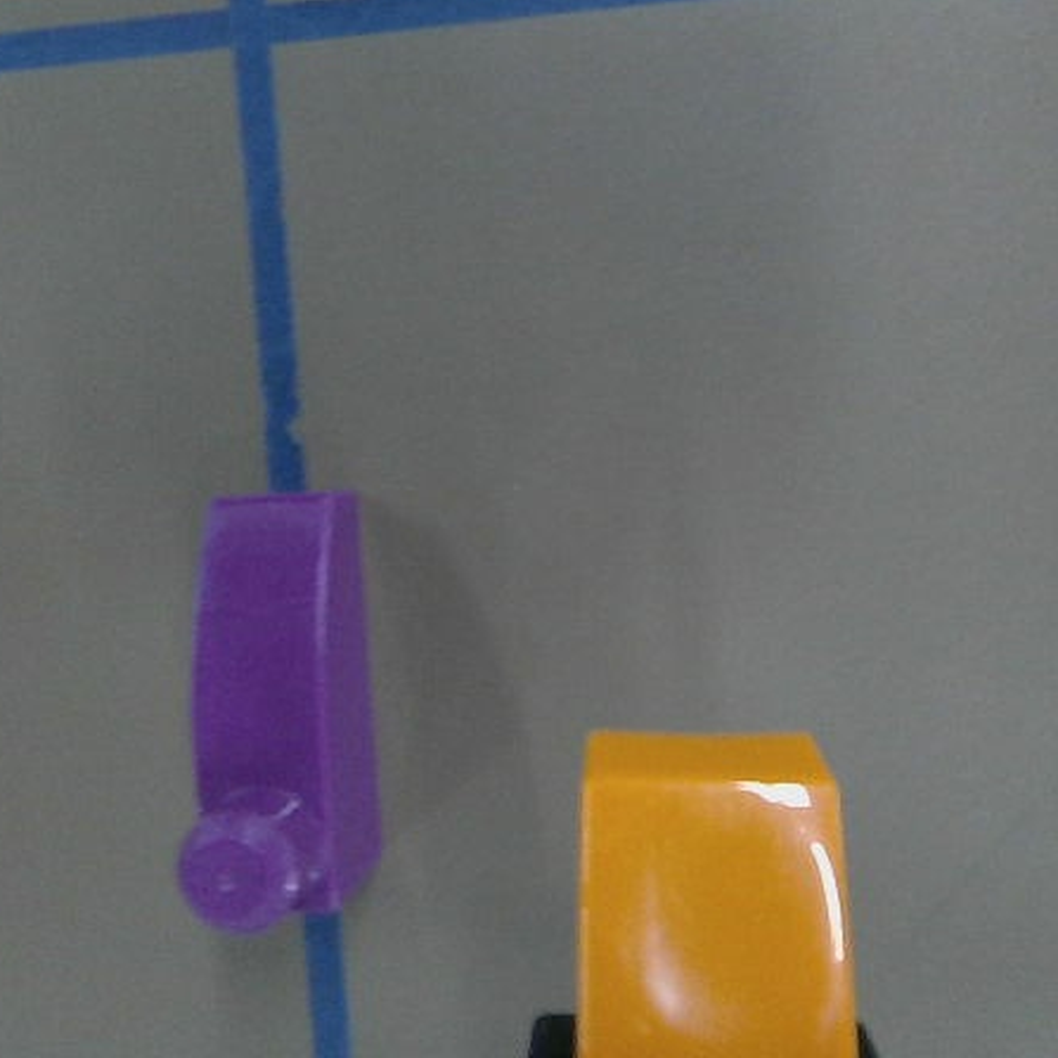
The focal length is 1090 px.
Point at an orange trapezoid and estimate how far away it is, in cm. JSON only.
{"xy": [718, 884], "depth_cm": 13.0}
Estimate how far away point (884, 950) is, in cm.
27.5
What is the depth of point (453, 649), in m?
0.281
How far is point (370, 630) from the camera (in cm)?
28.2
